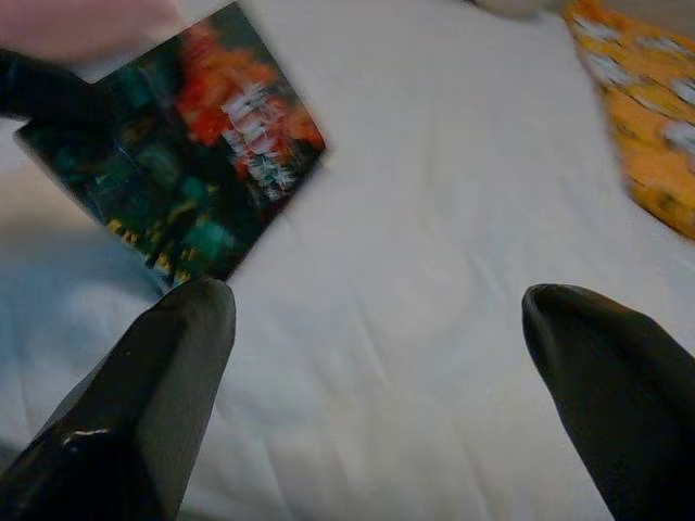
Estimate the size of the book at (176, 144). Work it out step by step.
True size ≈ 14.1 cm
Endpoints: (125, 65), (246, 253)
Size in pixels = √((246 - 125)² + (253 - 65)²) = 224 px
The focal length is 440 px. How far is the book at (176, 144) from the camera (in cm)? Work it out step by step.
Distance from the camera = focal length · true size / size in pixels = 440 · 14.1 / 224 = 27.7 cm
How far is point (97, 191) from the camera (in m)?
0.25
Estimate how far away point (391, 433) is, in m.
0.26
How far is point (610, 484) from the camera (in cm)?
7.4
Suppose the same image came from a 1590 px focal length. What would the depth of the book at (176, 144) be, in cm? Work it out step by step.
Distance from the camera = focal length · true size / size in pixels = 1590 · 14.1 / 224 = 100.1 cm
